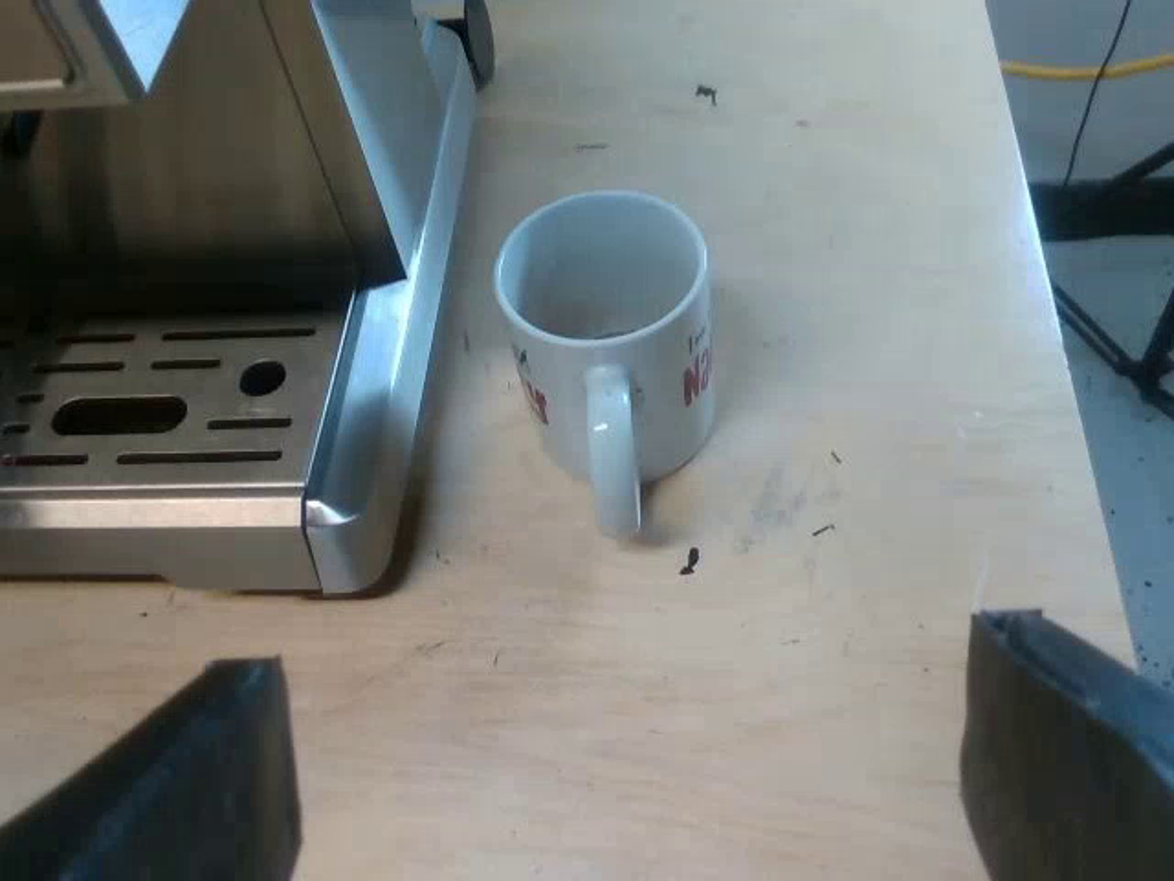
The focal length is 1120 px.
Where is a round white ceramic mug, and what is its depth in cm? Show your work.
Position in the image: (600, 276)
Opposite edges: (581, 195), (655, 477)
Size in the image = sqrt((655 - 581)^2 + (477 - 195)^2) = 292 px
True size ≈ 11.9 cm
Depth = focal length * true size / size in the image = 1120 * 11.9 / 292 = 45.6 cm
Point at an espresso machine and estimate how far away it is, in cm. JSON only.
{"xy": [233, 173], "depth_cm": 44.5}
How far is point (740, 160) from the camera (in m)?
0.585
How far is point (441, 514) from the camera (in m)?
0.479
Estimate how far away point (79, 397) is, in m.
0.462
